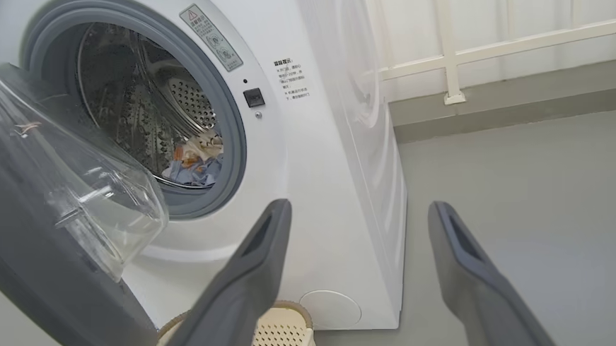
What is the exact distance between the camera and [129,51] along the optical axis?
0.727m

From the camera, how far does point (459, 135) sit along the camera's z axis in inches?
43.96

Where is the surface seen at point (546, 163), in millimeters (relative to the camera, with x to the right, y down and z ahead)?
(626, -23, 846)

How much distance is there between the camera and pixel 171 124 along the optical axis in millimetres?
833

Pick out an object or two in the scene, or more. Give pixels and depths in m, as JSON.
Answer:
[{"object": "rail", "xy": [568, 34], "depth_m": 0.936}, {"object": "light blue clothes", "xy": [197, 170], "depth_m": 0.653}, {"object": "white washing machine", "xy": [322, 133], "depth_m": 0.412}]

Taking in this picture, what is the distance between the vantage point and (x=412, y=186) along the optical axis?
3.167 feet

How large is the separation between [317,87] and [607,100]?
1.061m

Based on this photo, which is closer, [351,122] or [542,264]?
[351,122]

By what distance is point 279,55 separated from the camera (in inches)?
14.75

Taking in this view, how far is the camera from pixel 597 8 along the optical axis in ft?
3.003

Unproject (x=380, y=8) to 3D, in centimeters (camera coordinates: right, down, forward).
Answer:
(23.4, -52.9, 107.0)

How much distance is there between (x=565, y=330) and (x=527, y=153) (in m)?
0.560

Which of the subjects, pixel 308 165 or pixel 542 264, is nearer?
pixel 308 165

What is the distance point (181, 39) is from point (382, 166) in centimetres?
38.0

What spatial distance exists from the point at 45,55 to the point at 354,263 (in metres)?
0.502

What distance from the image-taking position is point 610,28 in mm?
901

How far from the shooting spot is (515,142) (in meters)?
0.972

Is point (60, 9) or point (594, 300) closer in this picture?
point (60, 9)
